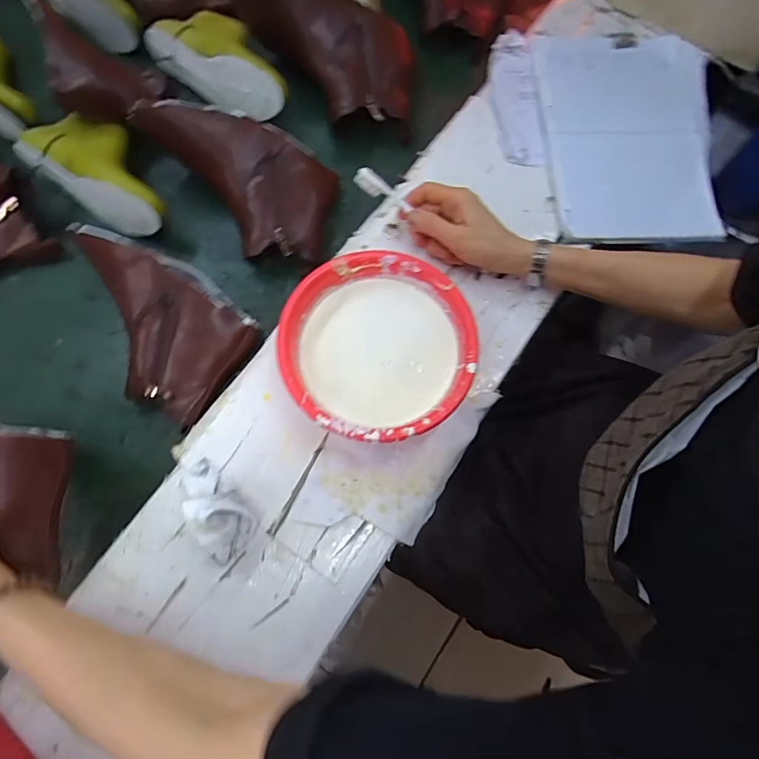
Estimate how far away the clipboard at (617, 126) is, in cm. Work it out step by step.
Edges: (644, 38), (643, 243)
Physical span ≈ 26.9 cm
Span in the image = √((644 - 643)² + (243 - 38)²) = 205 px
Focal length ≈ 440 px
Distance = focal length · physical span / span in the image = 440 · 26.9 / 205 = 57.7 cm
